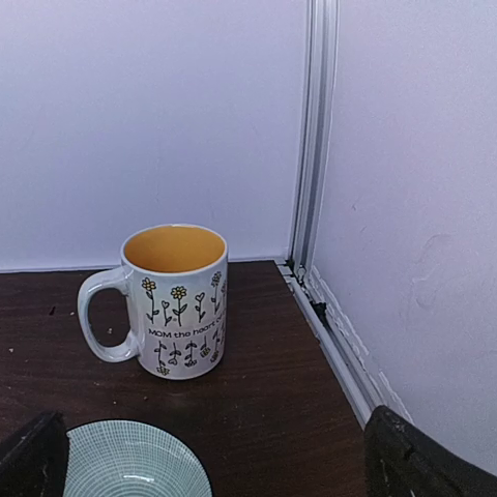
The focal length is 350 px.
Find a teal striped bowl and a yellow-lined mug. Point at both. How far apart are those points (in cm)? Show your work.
Teal striped bowl: pixel (117, 458), depth ≈ 19.6 cm
Yellow-lined mug: pixel (170, 276), depth ≈ 24.4 cm
Offset in the image plane ≈ 12.2 cm
Depth offset = 24.4 - 19.6 = 4.8 cm
Total distance = √(offset in the image plane² + depth offset²) = √(12.2² + 4.8²) = 13.1 cm
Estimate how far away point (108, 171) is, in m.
0.449
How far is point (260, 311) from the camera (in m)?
0.399
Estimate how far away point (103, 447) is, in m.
0.195
